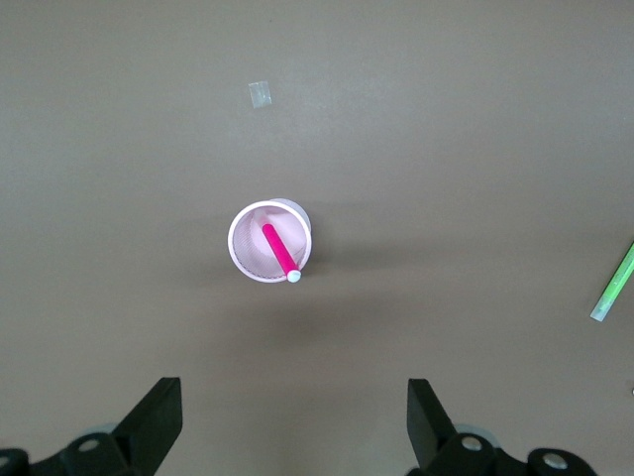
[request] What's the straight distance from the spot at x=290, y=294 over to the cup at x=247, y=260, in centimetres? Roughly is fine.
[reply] 11 cm.
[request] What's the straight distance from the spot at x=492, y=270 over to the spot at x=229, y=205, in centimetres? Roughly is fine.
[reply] 36 cm.
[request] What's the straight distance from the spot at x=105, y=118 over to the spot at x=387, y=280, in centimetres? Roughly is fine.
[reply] 42 cm.
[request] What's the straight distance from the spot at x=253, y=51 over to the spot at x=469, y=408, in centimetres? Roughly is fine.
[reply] 57 cm.
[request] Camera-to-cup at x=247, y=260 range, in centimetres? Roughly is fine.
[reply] 44 cm.
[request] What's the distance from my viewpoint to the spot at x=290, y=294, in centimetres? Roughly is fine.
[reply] 53 cm.
